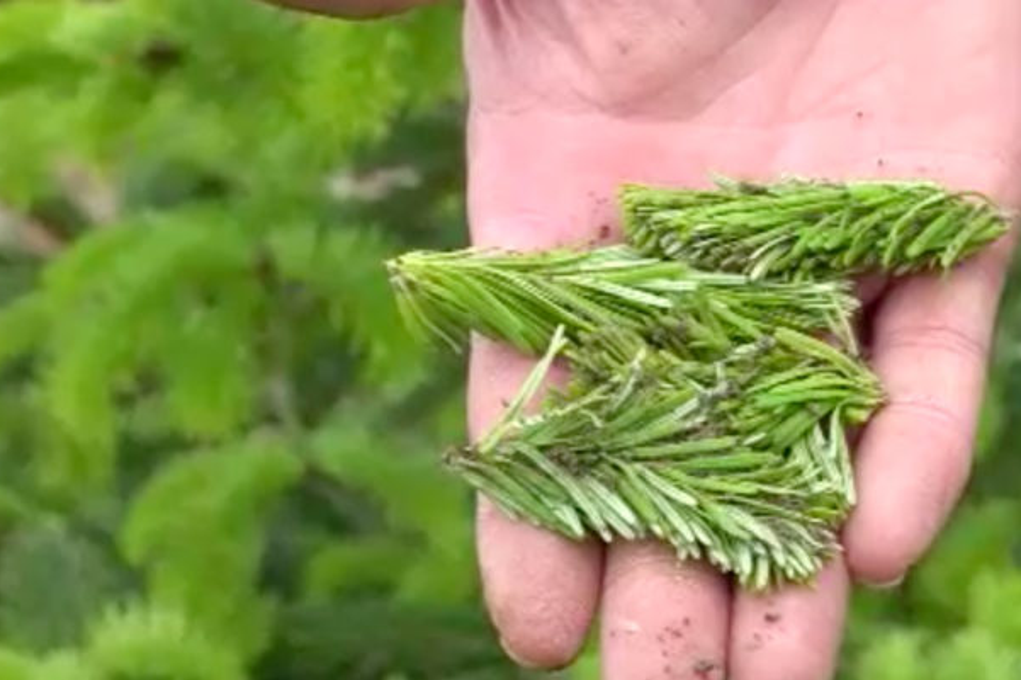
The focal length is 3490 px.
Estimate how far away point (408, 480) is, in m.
0.59
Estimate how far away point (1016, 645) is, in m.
0.54
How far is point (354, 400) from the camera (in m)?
0.68
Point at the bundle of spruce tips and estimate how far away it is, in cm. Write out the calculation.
Position in the image: (693, 364)
Endpoints: (449, 451), (1004, 232)
Size in pixels = √((1004 - 449)² + (451 - 232)²) = 597 px
True size ≈ 8.9 cm
Distance from the camera = focal length × true size / size in pixels = 3490 × 8.9 / 597 = 52.0 cm
